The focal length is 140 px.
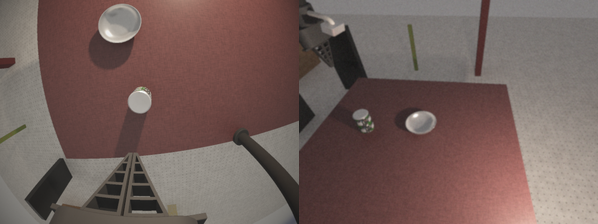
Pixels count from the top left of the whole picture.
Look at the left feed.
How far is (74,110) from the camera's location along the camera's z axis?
1.792 ft

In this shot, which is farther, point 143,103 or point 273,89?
point 273,89

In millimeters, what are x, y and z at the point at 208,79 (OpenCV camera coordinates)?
(234, -130, 502)

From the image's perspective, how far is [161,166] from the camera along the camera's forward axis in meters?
1.533

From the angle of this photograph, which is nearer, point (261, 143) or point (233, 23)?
point (233, 23)

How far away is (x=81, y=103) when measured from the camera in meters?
0.538

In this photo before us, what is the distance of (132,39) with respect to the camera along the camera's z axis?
0.463 metres

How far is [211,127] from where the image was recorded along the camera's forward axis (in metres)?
0.562

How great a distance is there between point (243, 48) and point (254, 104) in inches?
10.58

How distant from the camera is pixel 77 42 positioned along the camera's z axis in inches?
18.16

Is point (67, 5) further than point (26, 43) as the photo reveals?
No

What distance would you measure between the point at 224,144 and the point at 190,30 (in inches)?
56.32

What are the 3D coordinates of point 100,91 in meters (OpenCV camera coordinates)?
(-0.197, -0.079, 0.523)

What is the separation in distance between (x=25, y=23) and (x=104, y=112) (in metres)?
1.920

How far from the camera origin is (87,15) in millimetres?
428

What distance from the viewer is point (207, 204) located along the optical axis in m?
1.799

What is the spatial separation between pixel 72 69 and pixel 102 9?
281 mm
